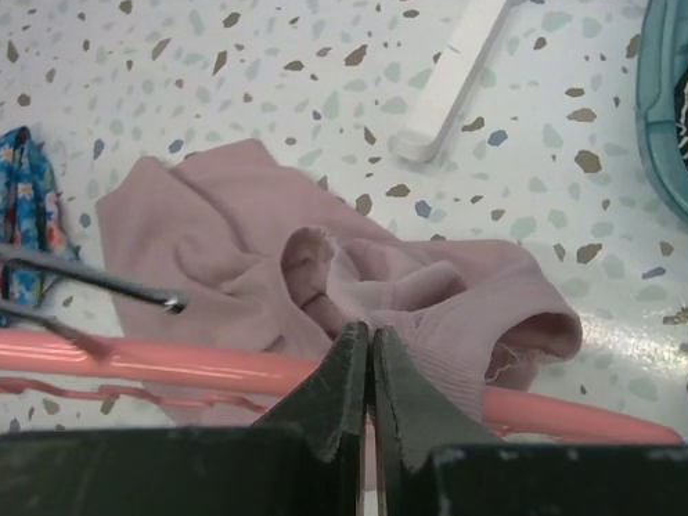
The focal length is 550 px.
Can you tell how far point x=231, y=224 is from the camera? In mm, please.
466 mm
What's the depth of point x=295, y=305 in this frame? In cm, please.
39.7 cm
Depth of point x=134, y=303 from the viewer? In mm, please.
488 mm
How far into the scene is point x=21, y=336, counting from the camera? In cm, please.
15.2 cm
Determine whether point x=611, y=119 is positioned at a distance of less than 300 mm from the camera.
No
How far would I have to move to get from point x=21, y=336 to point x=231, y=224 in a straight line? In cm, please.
31.8 cm
